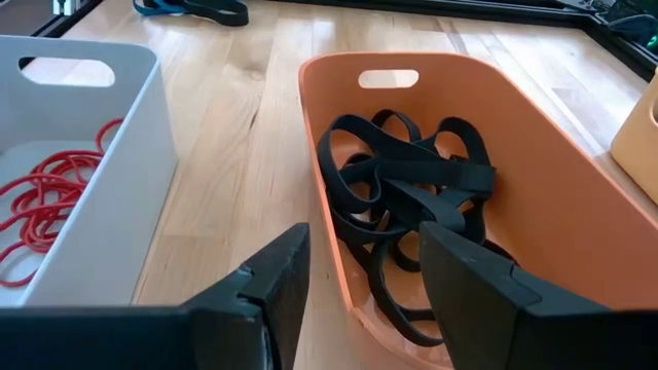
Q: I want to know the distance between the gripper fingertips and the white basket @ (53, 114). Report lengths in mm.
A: 255 mm
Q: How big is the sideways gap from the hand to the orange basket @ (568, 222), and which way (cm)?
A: right 12.8 cm
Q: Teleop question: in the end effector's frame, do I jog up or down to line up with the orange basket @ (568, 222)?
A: down
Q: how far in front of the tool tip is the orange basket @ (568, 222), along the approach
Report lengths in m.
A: 0.076 m
